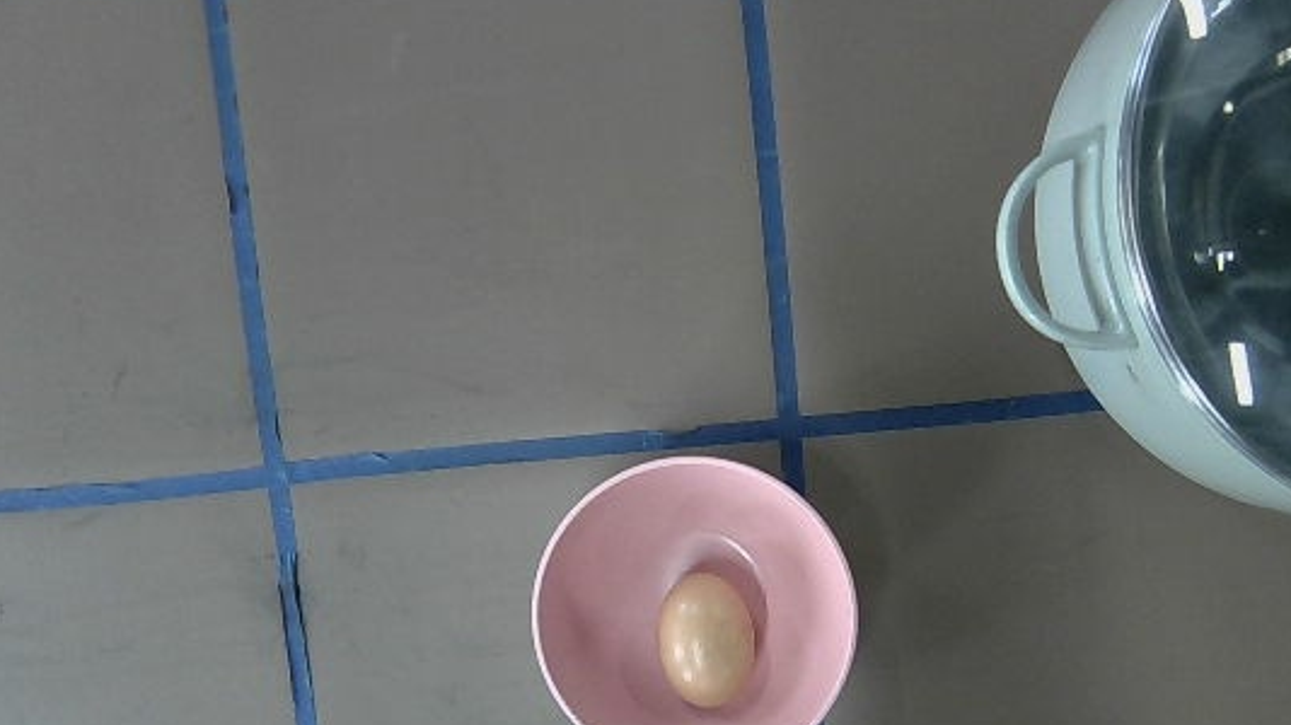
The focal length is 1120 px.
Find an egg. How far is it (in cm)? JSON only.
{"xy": [707, 644], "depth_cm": 47.9}
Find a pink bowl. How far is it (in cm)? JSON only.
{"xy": [675, 515], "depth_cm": 49.5}
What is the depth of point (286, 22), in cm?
50.1
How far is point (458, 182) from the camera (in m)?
0.50
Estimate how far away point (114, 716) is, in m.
0.54
